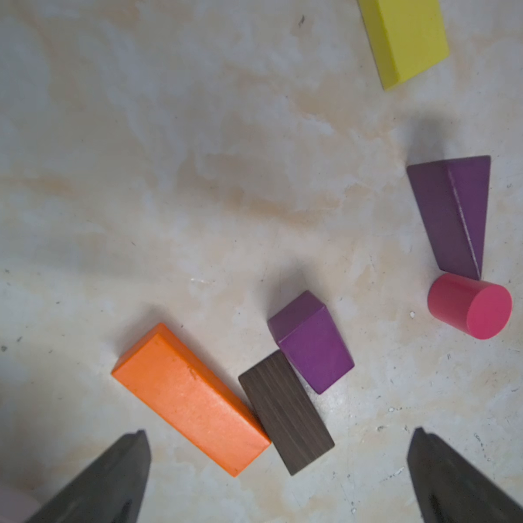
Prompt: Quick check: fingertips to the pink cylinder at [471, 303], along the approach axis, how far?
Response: 7.1 cm.

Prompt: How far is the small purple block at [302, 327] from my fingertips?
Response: 5.7 cm.

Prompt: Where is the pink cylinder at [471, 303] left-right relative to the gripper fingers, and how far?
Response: Right: 10.7 cm.

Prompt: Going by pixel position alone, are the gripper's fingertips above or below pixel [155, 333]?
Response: Below.

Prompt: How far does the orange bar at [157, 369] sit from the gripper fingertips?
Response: 7.3 cm.

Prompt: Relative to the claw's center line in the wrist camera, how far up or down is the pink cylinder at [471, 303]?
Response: Up: 0.6 cm.

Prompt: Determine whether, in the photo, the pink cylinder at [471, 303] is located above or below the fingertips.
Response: Above.

